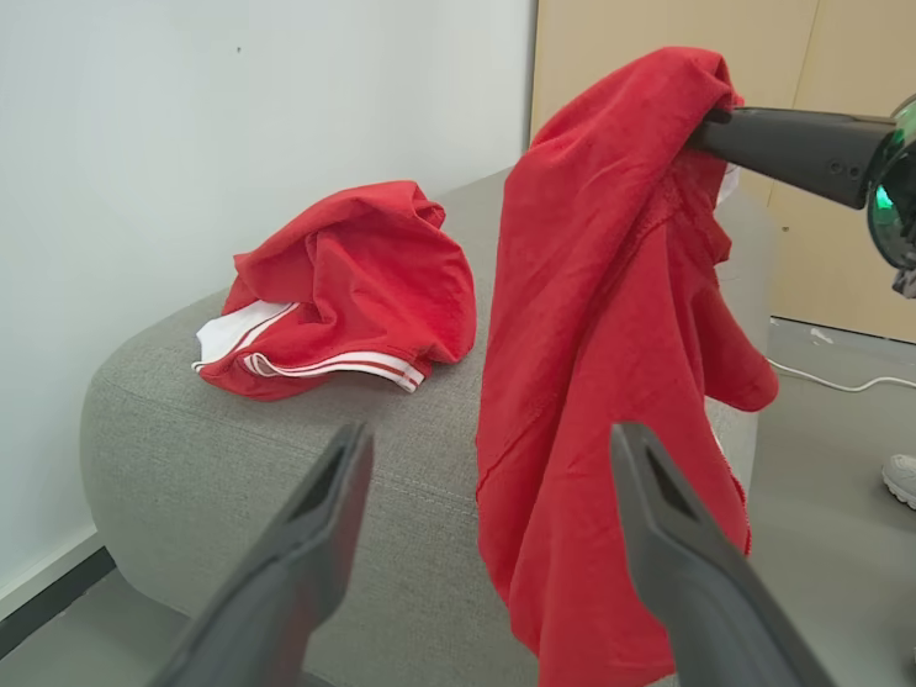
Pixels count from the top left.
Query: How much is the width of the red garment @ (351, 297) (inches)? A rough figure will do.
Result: I'd put it at 5 in.
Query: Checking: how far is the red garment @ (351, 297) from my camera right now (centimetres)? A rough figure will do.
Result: Somewhere near 42 cm.
